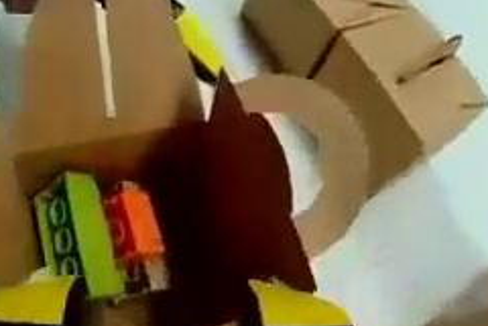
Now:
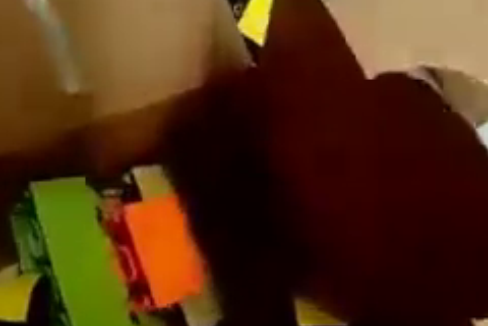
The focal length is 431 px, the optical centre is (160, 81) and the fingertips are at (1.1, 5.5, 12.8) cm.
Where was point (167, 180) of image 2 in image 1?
[140, 188]
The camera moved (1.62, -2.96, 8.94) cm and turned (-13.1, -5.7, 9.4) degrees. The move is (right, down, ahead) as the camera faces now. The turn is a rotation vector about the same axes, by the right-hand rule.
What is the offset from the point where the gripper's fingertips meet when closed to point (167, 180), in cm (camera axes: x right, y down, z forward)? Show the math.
In image 1: (140, 188)
Lens distortion: small
With the camera's turn undone = (140, 188) rotated by (13.1, 5.7, -9.4) degrees = (192, 86)
Shift in y = 86 - 180 = -94 px
Pixels from centre = 86 - 81 = 5 px
Depth = (focal length × move down - pixels from centre × move ahead) / shift = (431 × (-2.96) - 5 × 8.94) / (-94) = (-1275.76 - 44.7) / (-94) = -1320.46 / (-94) = 14.0 cm
Right of the camera = (x - centre x) × depth / focal length = (167 - 160) × 14.0 / 431 = 0.2 cm
Down from the camera = (y - centre y) × depth / focal length = (180 - 81) × 14.0 / 431 = 3.2 cm
From the fingertips = (right, down, depth) - fingertips = (0.2, 3.2, 14.0) - (1.1, 5.5, 12.8) = (-0.9, -2.3, 1.2) cm
Between the fingers? no
